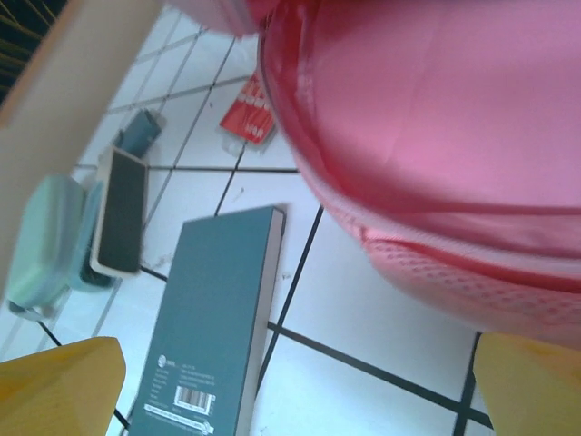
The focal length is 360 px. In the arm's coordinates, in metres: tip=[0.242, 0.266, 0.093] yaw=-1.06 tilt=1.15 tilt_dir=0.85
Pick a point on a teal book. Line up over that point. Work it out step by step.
Teal book: pixel (206, 349)
Spot straight below the gripper: (414, 389)
Gap right in the picture ≈ -0.118 m
Gap up in the picture ≈ 0.032 m
Picture right, in the arm's axes = (cos(yaw), sin(yaw)) = (cos(-1.06), sin(-1.06)) = (0.489, -0.872)
Picture up, in the arm's axes = (-sin(yaw), cos(yaw)) = (0.872, 0.489)
Move = gap right * picture right + gap up * picture up = -0.118 * (0.489, -0.872) + 0.032 * (0.872, 0.489) = (-0.030, 0.119) m
New position = tip + move = (0.242, 0.266) + (-0.030, 0.119) = (0.212, 0.385) m
Length of the move = sqrt((-0.030)^2 + 0.119^2) = 0.123 m
Lined up already (within 0.02 m)? 0.123 >= 0.02, so no
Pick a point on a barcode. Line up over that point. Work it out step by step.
Barcode: pixel (188, 399)
Spot straight below the gripper: (414, 389)
Gap right in the picture ≈ -0.128 m
Gap up in the picture ≈ 0.005 m (measured parallel to the ground, though from here the point appears below the landing spot)
Picture right, in the arm's axes = (cos(yaw), sin(yaw)) = (cos(-1.06), sin(-1.06)) = (0.489, -0.872)
Picture up, in the arm's axes = (-sin(yaw), cos(yaw)) = (0.872, 0.489)
Move = gap right * picture right + gap up * picture up = -0.128 * (0.489, -0.872) + 0.005 * (0.872, 0.489) = (-0.058, 0.114) m
New position = tip + move = (0.242, 0.266) + (-0.058, 0.114) = (0.184, 0.380) m
Length of the move = sqrt((-0.058)^2 + 0.114^2) = 0.128 m
Lined up already (within 0.02 m)? 0.128 >= 0.02, so no
